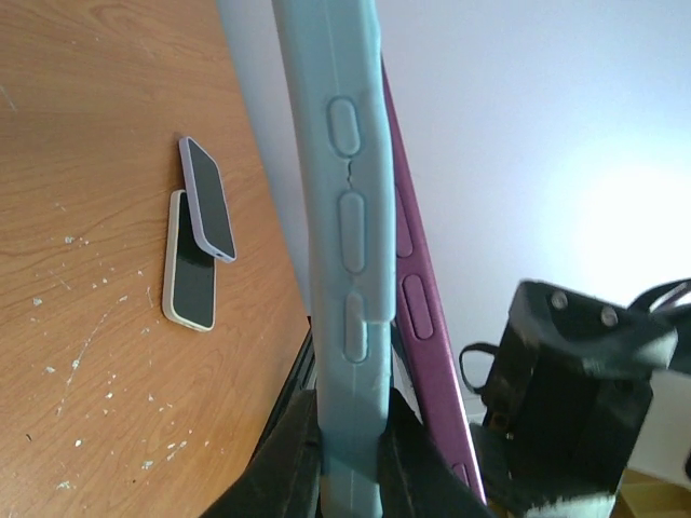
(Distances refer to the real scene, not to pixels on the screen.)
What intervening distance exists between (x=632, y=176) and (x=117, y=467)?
2.786 feet

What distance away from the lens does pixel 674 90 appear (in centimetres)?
67.9

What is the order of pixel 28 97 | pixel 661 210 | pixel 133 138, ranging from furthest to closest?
pixel 661 210 > pixel 133 138 > pixel 28 97

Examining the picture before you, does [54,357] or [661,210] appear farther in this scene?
[661,210]

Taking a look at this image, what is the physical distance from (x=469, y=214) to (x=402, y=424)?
0.764 meters

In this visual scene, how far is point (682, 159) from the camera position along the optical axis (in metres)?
0.711

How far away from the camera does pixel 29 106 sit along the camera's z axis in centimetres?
30.6

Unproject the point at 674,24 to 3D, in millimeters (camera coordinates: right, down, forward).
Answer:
(517, -367, 653)

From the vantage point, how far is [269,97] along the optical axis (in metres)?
0.772

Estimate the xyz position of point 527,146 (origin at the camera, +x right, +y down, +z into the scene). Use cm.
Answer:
(32.8, -20.2, 74.3)

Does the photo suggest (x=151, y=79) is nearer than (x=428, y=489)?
No

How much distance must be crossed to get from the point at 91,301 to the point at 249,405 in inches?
10.94

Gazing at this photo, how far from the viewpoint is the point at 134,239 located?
1.280 feet

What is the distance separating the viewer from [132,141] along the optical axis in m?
0.415

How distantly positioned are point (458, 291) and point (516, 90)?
1.251 feet

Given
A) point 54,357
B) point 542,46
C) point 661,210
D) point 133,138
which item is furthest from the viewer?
point 661,210

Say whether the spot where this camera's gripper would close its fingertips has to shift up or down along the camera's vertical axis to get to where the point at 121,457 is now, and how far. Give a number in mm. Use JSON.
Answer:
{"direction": "down", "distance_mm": 117}

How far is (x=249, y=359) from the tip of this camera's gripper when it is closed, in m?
0.500

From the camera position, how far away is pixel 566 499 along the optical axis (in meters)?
0.165

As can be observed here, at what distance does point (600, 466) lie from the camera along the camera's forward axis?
19.2cm

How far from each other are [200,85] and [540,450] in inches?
23.14

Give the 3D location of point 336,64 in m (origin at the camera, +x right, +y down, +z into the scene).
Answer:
(-0.001, -0.024, 0.051)

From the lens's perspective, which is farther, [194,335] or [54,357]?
[194,335]

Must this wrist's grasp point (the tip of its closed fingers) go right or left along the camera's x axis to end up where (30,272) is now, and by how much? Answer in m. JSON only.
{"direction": "left", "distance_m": 0.210}

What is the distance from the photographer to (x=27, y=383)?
0.264m

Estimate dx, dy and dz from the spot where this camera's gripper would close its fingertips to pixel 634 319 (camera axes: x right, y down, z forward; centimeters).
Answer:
(12.5, -0.9, 8.5)

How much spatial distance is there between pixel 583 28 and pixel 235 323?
0.710 metres
